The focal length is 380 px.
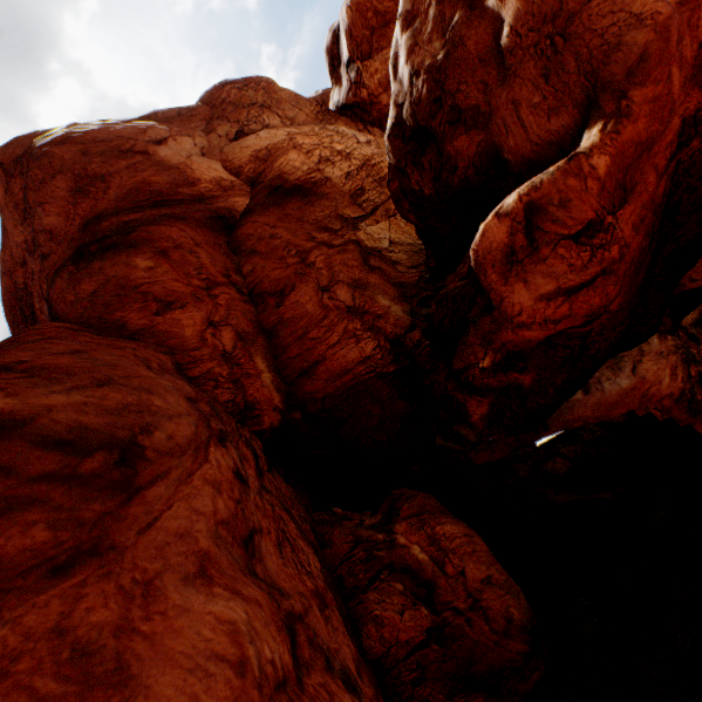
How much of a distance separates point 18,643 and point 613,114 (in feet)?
44.2

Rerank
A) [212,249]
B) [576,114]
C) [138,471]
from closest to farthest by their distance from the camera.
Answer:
[576,114] < [138,471] < [212,249]

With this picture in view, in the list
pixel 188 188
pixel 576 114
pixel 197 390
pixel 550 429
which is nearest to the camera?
pixel 576 114

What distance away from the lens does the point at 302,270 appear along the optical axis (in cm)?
1578

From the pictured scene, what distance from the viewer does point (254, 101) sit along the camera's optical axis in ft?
83.5

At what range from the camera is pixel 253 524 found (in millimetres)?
9831

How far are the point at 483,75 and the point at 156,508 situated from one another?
41.2ft

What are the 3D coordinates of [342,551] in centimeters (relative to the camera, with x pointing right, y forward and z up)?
(-27, 1277, -679)

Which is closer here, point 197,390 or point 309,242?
point 197,390

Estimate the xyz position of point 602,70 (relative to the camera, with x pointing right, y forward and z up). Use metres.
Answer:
(4.65, 6.82, 5.17)

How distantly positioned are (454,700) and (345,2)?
31.8 metres

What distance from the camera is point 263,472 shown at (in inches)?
512

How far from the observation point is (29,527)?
281 inches

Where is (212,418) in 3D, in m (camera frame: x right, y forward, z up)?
(-4.30, 11.74, -2.11)

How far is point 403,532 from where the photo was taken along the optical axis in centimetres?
1294

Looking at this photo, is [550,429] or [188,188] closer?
[550,429]

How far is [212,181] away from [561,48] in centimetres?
1494

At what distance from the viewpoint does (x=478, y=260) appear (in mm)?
8638

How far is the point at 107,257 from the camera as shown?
14442mm

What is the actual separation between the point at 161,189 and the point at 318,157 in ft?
24.4

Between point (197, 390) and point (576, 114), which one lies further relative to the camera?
point (197, 390)

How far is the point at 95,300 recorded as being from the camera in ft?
45.6

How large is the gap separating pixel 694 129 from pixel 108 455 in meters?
15.3
